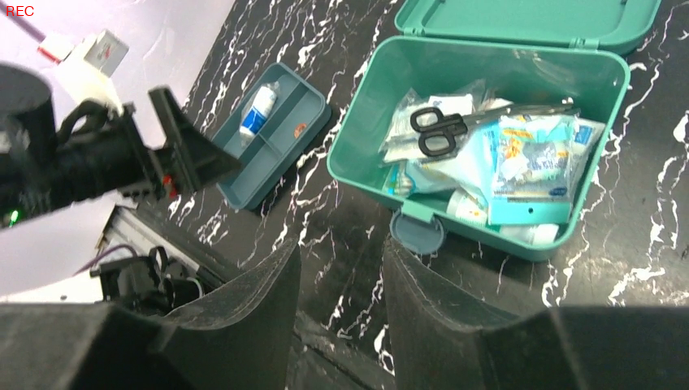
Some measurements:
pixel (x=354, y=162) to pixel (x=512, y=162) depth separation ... 7.3 cm
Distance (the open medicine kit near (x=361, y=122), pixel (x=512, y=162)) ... 15.2 cm
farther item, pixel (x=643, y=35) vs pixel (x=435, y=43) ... Pixel (x=435, y=43)
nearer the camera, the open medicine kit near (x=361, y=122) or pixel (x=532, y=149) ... Pixel (x=532, y=149)
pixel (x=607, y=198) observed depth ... 33.5 cm
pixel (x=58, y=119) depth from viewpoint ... 57.9 cm
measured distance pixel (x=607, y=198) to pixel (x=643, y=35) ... 14.7 cm
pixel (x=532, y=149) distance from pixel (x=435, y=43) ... 13.2 cm
